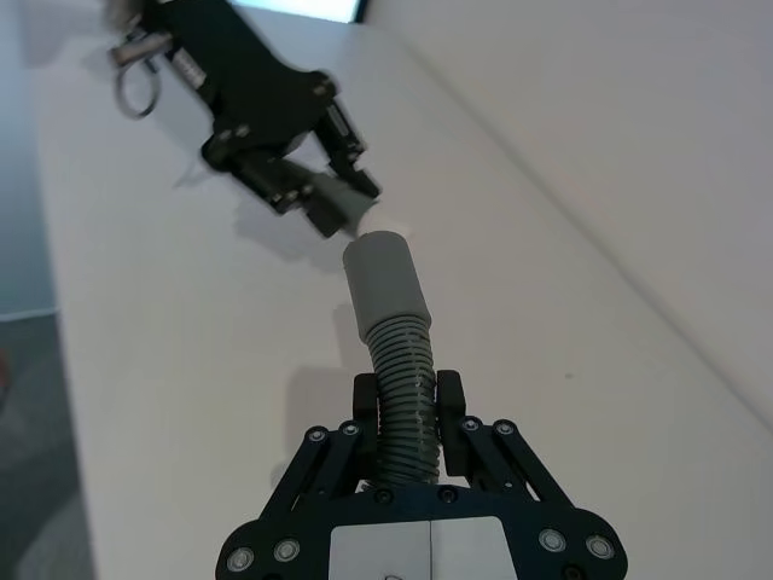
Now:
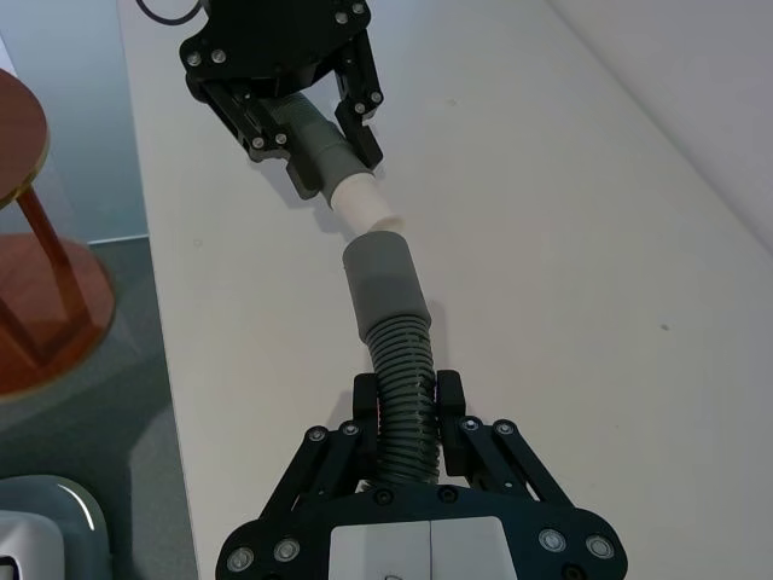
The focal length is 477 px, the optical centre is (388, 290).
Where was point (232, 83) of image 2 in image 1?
moved
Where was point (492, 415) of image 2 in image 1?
hidden
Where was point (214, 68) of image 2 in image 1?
moved
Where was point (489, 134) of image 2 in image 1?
hidden
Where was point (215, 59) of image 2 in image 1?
moved
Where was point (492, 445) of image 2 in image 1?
on the gripper
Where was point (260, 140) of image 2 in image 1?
moved
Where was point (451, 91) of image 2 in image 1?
hidden
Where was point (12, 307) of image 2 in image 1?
out of view
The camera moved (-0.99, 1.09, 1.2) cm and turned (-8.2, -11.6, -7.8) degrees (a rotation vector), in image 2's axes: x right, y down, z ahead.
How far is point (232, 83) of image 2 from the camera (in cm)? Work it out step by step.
In image 1: it moved, so can't triangulate
Depth ~ 20.5 cm
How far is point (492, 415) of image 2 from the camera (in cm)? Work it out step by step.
In image 1: hidden, so can't triangulate
Depth ~ 27.7 cm
